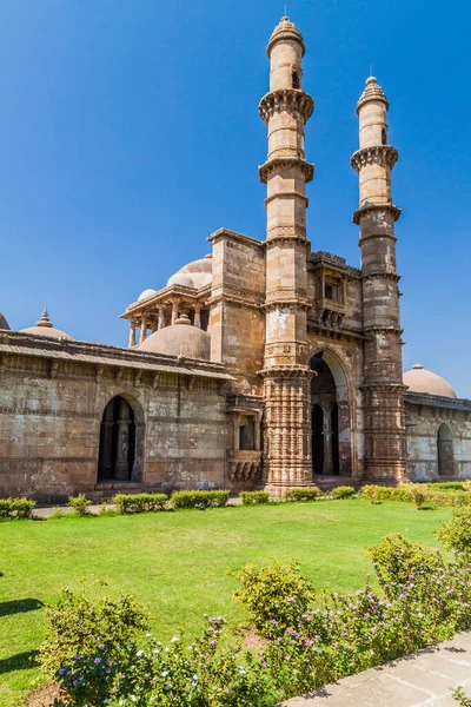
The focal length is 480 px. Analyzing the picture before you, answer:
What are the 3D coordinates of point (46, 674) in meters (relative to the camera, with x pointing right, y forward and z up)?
(-1.63, 4.16, -2.77)

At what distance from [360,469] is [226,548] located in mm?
17610

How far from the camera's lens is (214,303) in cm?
2205

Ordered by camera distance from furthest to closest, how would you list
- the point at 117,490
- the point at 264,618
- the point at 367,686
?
1. the point at 117,490
2. the point at 264,618
3. the point at 367,686

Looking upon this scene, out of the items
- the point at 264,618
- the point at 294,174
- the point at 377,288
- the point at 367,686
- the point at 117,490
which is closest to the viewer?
the point at 367,686

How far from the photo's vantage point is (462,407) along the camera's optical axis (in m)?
33.5

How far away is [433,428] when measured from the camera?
1244 inches

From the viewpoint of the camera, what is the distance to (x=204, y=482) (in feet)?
64.3

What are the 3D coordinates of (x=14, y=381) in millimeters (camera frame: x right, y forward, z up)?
(-7053, 15375, -884)

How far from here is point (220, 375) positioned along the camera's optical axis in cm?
2028

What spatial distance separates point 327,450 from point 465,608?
2216 centimetres

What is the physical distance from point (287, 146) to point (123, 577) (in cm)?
2149

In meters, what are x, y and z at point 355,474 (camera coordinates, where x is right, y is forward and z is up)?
(6.34, 25.52, -6.40)

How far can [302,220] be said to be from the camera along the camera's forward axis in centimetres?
2322

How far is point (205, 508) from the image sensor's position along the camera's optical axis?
16.4 m

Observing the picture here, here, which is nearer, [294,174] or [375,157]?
[294,174]

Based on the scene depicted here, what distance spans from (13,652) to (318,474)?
2334 cm

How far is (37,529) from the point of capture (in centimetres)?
1138

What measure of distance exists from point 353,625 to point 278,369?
16.5 metres

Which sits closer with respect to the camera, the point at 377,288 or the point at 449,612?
the point at 449,612

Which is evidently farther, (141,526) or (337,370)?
(337,370)

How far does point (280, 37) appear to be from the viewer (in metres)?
24.6

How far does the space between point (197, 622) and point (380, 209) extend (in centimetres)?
2640
